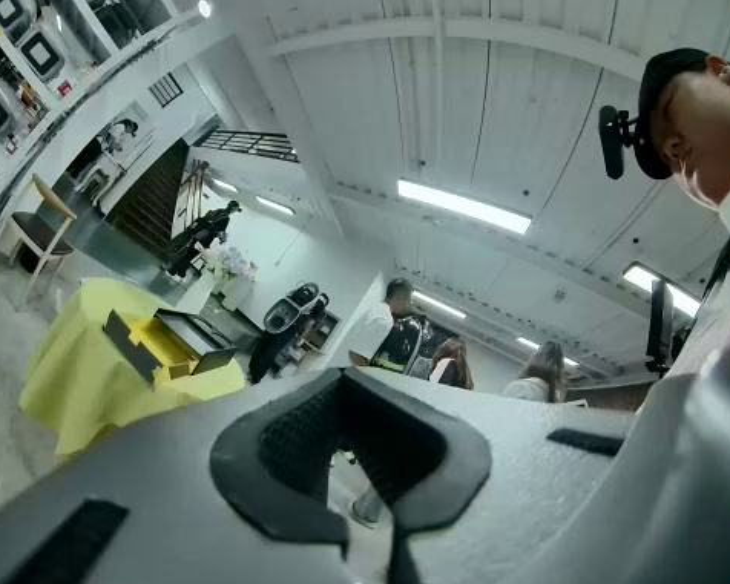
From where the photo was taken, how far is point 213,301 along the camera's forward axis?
3820 mm

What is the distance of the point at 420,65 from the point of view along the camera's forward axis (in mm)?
1272

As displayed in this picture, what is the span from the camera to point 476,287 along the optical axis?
13.130 feet

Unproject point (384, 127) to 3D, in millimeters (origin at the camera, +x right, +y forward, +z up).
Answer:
(237, 2025, 1680)

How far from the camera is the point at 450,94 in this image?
1.402 metres

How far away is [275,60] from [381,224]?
2.843 metres

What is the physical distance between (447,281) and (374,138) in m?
3.008

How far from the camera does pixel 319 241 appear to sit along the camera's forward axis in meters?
4.651

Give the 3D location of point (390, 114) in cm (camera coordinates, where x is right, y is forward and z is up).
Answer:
(28.7, 183.5, 169.8)

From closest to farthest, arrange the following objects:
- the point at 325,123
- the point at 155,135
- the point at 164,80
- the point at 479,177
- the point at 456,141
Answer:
the point at 456,141 → the point at 479,177 → the point at 325,123 → the point at 155,135 → the point at 164,80

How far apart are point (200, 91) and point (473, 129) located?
828.0 centimetres

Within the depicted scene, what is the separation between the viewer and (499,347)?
5325 millimetres

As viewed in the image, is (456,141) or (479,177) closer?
(456,141)

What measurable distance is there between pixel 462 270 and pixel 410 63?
3.129 m

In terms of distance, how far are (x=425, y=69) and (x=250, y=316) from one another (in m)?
4.572

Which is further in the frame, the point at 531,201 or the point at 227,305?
the point at 227,305

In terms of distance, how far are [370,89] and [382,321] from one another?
6.745 ft

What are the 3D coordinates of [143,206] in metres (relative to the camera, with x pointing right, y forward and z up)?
(-4.259, 3.071, 1.513)

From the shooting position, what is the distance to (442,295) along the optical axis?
466.9cm

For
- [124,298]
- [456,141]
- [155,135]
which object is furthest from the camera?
[155,135]

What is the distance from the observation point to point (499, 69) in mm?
1056

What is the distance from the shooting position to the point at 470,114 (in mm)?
1485

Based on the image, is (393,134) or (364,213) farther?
(364,213)
